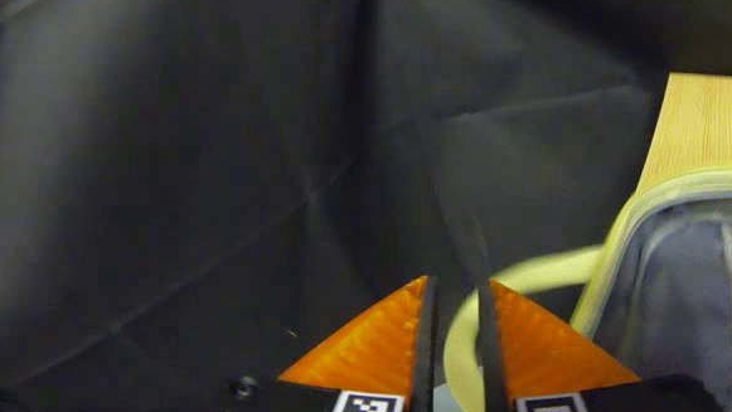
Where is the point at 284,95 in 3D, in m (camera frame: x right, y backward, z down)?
(-0.103, -0.464, -0.145)

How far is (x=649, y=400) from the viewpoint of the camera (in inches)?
2.59

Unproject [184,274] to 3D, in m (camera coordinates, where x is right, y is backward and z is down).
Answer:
(-0.223, -0.454, 0.102)

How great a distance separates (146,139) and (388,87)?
0.334 metres

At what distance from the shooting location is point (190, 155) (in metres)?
0.422

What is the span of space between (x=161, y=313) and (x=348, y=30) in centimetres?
48.1

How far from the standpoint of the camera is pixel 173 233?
435 mm

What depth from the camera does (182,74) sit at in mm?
390

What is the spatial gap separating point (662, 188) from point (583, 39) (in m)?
0.384

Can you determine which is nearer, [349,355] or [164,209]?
[349,355]

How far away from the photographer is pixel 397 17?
1.655ft

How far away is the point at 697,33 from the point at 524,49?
0.251 m

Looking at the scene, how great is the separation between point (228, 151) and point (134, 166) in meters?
0.116

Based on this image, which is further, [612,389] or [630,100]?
[630,100]

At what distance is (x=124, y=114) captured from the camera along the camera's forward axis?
0.367 m

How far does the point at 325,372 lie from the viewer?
102 mm

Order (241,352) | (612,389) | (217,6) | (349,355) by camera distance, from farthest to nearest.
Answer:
(241,352) → (217,6) → (349,355) → (612,389)

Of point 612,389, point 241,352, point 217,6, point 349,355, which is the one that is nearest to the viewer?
point 612,389

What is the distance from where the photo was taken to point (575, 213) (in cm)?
54.9

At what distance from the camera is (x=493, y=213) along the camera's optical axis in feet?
1.978

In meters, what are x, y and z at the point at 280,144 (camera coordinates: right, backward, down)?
(-0.105, -0.477, -0.080)

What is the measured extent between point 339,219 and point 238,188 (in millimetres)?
147
